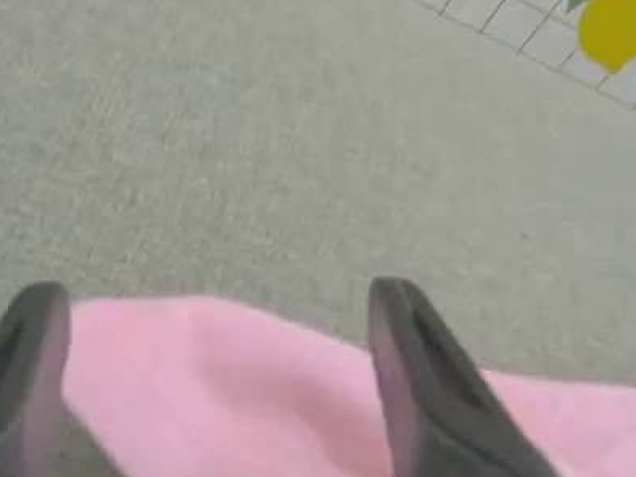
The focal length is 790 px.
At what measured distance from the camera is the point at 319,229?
22.2 centimetres

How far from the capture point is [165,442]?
5.59 inches

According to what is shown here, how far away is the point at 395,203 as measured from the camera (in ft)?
0.80

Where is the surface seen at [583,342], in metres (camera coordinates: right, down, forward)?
(0.076, 0.030, 0.243)

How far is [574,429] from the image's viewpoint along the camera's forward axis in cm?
18.7

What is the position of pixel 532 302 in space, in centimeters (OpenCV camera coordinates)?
(6.2, 1.8, 24.5)

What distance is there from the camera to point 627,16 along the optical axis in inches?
33.85

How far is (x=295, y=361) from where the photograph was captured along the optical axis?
154 millimetres

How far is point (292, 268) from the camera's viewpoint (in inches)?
8.18

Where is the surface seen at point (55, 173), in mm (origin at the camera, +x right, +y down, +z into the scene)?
(-67, -17, 192)

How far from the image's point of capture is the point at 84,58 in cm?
22.4

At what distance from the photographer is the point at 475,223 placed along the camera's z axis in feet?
0.84
